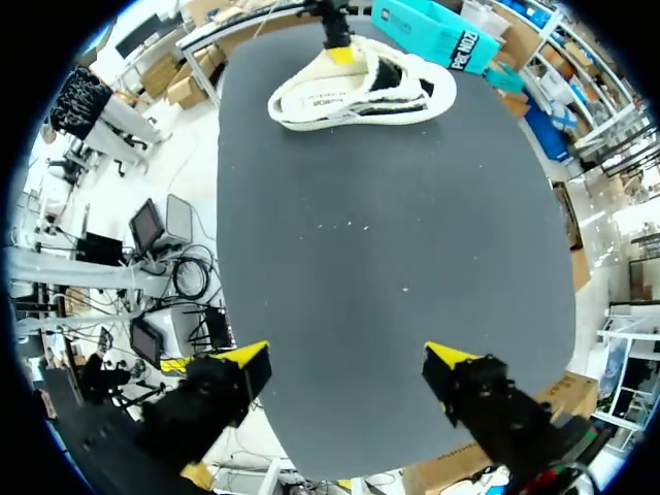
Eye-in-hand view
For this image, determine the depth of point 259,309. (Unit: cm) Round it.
28 cm.
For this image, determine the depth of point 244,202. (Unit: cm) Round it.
29 cm.
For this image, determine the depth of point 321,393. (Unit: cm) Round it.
26 cm.
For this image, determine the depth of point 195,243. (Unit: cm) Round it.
94 cm.
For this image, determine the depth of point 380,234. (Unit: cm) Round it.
29 cm.
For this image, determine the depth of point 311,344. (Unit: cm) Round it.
27 cm.
